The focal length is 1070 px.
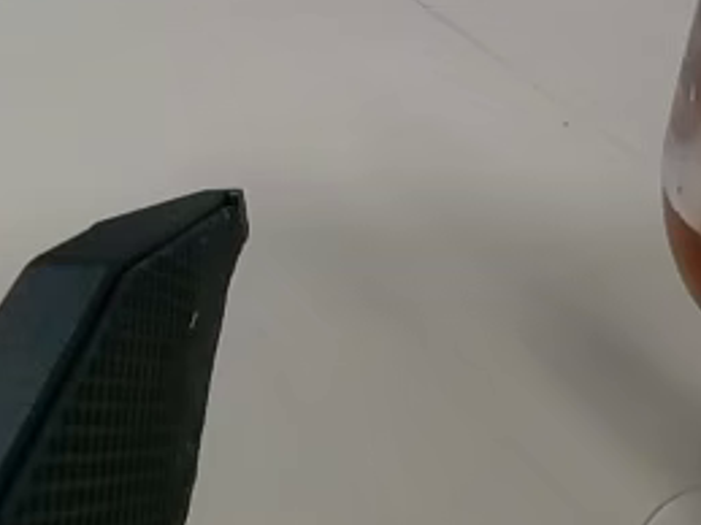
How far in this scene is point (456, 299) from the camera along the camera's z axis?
1.310 feet

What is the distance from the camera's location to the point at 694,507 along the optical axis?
1.008 feet

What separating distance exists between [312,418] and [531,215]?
0.140m

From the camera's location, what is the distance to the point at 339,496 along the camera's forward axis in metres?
0.327

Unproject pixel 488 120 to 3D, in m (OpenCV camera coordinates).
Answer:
(0.068, -0.070, 0.517)

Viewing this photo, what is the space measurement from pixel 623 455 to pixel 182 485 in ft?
0.845

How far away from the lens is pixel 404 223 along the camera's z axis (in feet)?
1.460

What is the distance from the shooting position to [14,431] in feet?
0.221

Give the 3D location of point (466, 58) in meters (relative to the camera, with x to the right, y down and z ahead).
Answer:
(0.065, -0.114, 0.584)

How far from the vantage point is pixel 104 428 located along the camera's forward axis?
0.075m

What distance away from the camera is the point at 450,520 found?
1.035 ft

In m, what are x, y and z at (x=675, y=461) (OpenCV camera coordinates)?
(0.098, 0.060, 0.322)

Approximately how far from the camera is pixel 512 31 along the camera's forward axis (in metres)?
0.611

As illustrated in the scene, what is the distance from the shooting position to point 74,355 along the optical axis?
2.84 inches
